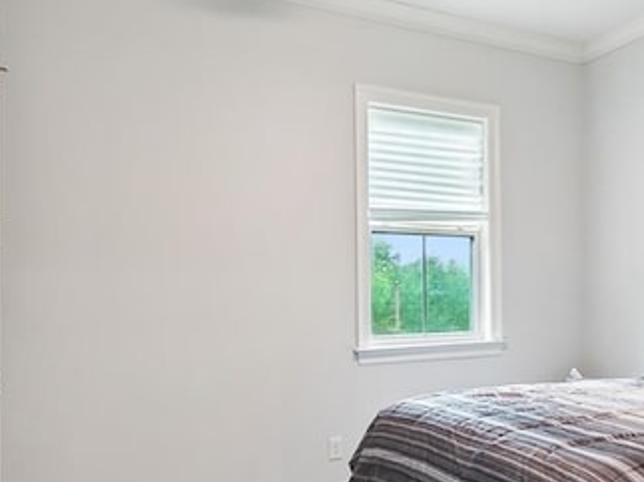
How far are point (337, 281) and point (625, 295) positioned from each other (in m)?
1.94

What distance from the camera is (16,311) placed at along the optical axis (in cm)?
282

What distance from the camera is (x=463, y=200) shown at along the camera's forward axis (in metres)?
3.89

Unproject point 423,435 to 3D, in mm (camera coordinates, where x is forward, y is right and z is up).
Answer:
(2232, 390, -743)

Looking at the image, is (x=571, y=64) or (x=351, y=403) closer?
(x=351, y=403)

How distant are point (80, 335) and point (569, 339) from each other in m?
3.09

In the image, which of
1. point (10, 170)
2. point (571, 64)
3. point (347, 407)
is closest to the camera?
point (10, 170)

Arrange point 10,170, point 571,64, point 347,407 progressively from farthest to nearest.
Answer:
point 571,64, point 347,407, point 10,170

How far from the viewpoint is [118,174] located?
10.0 ft

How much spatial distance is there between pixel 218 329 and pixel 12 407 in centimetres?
98

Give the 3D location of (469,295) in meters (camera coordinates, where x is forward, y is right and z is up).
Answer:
(3.88, 0.97, -0.37)

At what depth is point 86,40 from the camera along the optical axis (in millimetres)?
3060

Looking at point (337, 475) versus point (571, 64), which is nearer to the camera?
point (337, 475)

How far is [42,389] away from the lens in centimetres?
282

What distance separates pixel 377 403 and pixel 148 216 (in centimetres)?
163

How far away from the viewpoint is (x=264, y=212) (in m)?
3.31

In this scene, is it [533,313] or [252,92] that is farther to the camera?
[533,313]

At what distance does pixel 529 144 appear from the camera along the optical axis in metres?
4.10

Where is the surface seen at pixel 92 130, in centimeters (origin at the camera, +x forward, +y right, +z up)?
(303, -108, 51)

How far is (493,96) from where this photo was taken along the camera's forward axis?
13.1 ft

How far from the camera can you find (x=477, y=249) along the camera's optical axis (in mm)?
3918

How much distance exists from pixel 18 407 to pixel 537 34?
12.3ft

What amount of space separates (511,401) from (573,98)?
269 centimetres
